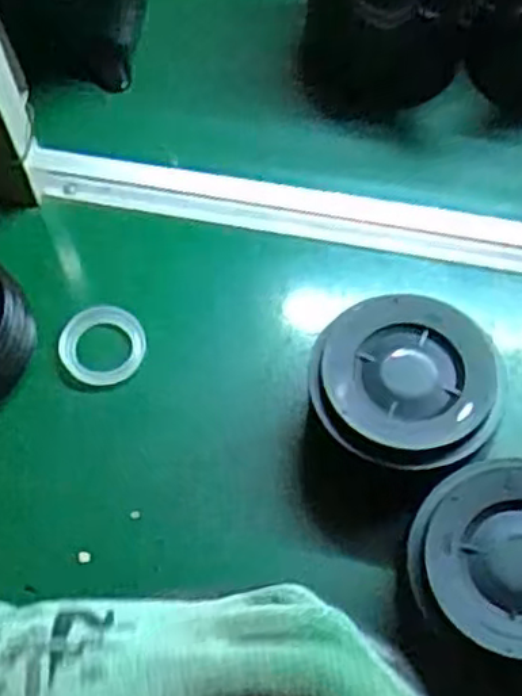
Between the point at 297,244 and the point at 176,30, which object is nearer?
the point at 297,244

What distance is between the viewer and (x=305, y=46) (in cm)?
71.4

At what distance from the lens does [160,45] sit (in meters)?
0.729

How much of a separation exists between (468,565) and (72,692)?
343 mm

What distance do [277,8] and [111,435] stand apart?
0.354 meters

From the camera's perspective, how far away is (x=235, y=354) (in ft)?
2.084

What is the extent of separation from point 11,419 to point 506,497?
33.4 cm

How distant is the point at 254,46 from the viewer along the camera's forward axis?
724mm

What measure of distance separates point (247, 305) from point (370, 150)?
0.529 feet

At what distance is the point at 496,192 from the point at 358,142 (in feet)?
0.362

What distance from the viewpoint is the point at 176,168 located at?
2.280ft

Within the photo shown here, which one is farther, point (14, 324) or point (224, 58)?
point (224, 58)

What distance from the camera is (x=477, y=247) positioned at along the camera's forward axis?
2.184ft

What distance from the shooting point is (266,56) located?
0.720m

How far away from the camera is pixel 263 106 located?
28.29 inches

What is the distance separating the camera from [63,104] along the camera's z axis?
71.7 centimetres

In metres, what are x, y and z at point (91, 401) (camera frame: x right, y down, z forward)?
(-0.119, 0.038, 0.632)

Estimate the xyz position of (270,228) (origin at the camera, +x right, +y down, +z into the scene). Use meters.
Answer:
(0.007, -0.088, 0.677)

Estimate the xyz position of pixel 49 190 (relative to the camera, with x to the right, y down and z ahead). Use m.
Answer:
(-0.160, -0.119, 0.694)

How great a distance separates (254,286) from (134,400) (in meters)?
0.117

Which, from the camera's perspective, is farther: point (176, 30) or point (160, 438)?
point (176, 30)
